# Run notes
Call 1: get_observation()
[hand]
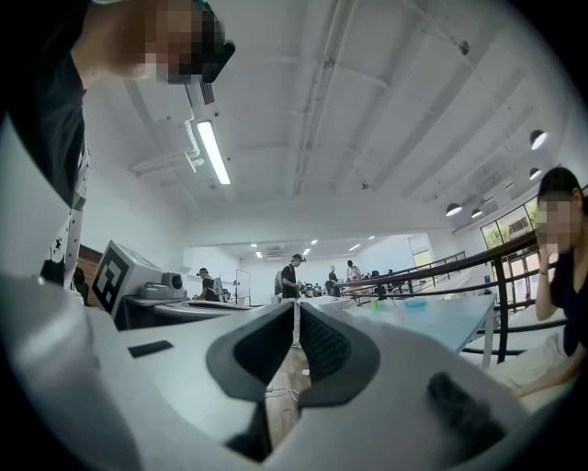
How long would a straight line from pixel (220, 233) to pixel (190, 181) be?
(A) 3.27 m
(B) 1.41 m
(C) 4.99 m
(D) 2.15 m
B
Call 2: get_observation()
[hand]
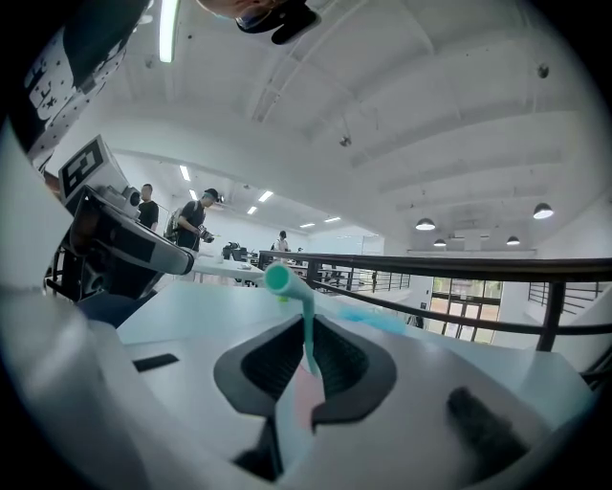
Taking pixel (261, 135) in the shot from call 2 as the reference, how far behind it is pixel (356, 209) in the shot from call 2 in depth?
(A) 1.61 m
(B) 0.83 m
A
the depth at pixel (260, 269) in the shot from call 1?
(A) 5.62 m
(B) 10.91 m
A
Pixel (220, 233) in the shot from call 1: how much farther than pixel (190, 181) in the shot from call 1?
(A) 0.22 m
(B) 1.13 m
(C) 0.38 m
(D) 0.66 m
D
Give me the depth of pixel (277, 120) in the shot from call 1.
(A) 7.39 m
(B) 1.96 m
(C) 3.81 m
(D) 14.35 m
B
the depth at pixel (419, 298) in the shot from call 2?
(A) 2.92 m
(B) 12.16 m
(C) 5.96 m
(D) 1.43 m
C
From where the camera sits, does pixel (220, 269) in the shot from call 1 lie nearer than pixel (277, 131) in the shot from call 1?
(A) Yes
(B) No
B
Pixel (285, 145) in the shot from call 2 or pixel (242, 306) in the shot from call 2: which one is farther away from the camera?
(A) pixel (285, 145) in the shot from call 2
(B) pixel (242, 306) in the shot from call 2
A
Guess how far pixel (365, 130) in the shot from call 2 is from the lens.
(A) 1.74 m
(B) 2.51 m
B
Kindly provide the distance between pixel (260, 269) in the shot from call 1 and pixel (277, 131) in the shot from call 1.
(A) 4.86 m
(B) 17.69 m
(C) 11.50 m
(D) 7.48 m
A
